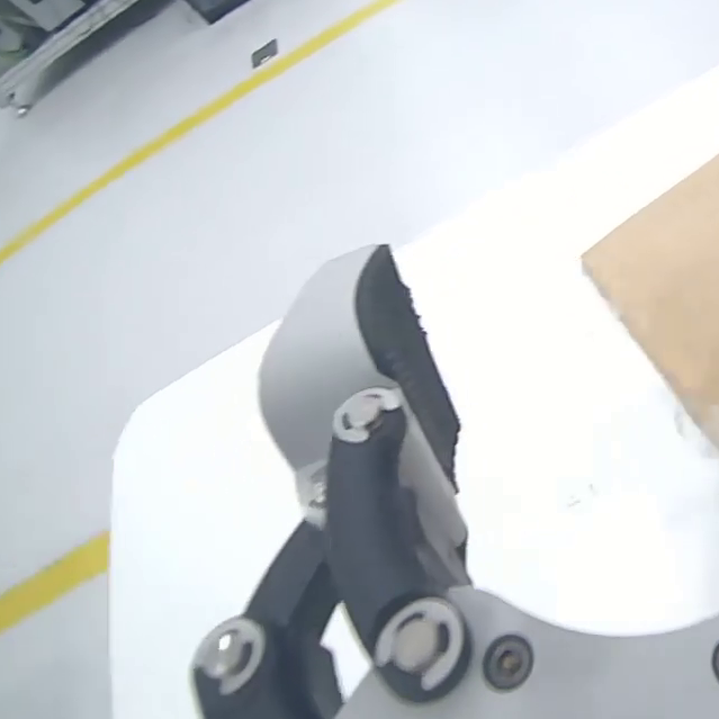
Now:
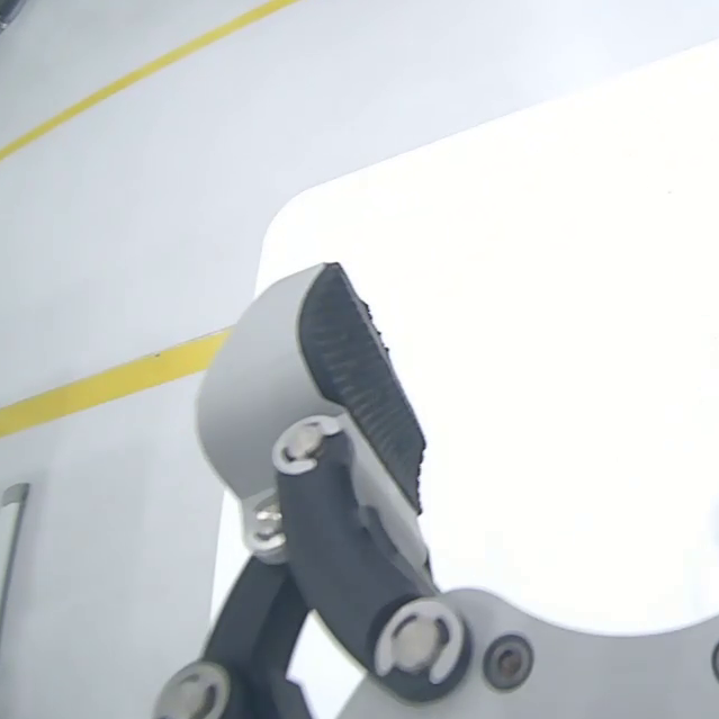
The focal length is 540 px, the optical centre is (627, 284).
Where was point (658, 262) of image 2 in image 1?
[495, 416]
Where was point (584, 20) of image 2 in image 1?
[447, 126]
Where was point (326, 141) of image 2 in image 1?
[204, 294]
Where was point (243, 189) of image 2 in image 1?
[122, 362]
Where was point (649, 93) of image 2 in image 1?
[467, 241]
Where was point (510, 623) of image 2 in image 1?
on the gripper
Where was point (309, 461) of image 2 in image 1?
on the gripper
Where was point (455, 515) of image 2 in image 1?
out of view
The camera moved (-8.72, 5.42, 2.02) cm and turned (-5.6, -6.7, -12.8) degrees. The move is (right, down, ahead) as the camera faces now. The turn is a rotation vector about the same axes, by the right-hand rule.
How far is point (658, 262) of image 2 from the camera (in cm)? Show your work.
Same point in image 1: (495, 416)
Lens distortion: small
With the camera's turn undone = (495, 416) rotated by (5.6, 6.7, 12.8) degrees = (542, 335)
Shift in x = 542 - 658 = -116 px
Pixels from centre = 542 - 627 = -85 px
Depth = (focal length * move right - pixels from centre * move ahead) / shift = (540 * (-8.72) - (-85) * 2.02) / (-116) = (-4708.8 - (-171.7)) / (-116) = -4537.1 / (-116) = 39.1 cm
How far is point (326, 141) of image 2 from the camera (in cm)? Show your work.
Same point in image 1: (204, 294)
Lens distortion: too large to triangulate
Depth by eye: about 151.3 cm
